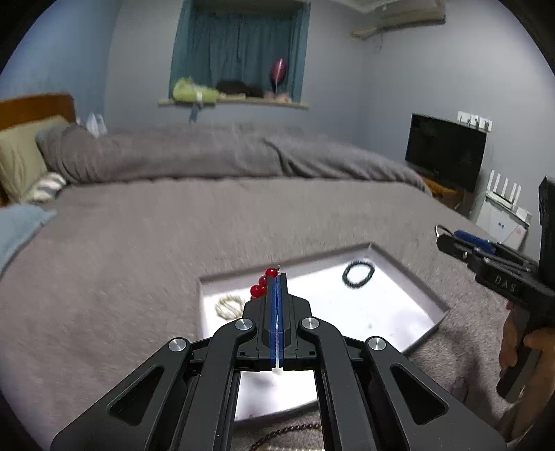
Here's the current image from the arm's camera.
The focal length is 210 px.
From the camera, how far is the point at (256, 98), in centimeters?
209.0 cm
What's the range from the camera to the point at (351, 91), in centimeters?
210.1 cm
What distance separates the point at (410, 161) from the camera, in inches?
59.1 in
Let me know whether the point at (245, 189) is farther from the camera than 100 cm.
no
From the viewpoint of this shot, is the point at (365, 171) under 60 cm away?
no
